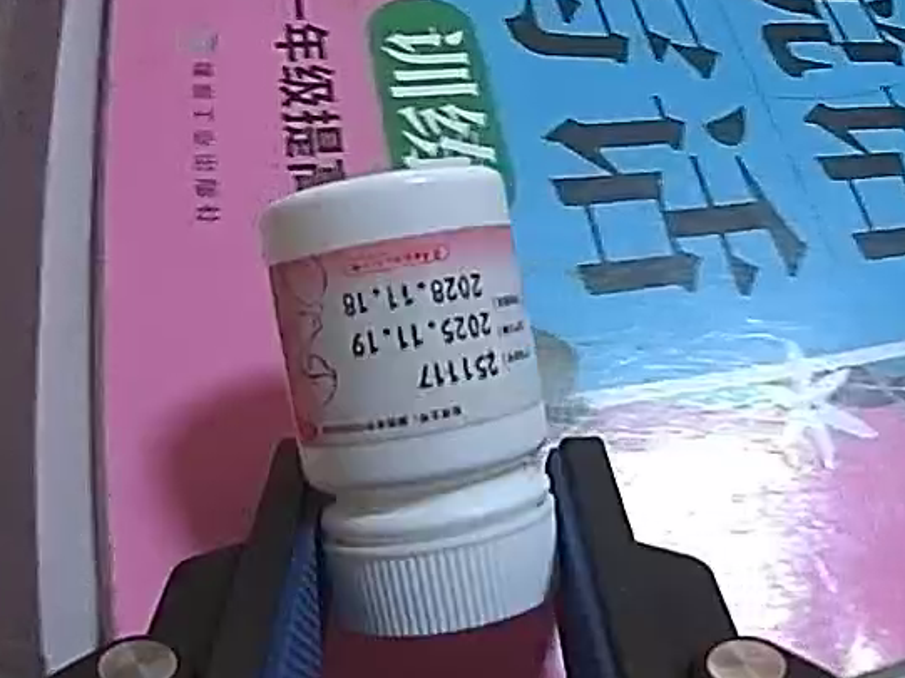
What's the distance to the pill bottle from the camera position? 99 mm
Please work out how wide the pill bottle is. 25 mm
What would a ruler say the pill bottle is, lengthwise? 46 mm
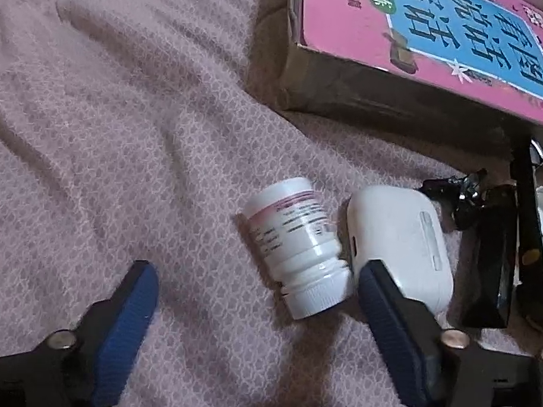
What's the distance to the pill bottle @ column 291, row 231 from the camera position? 123 mm
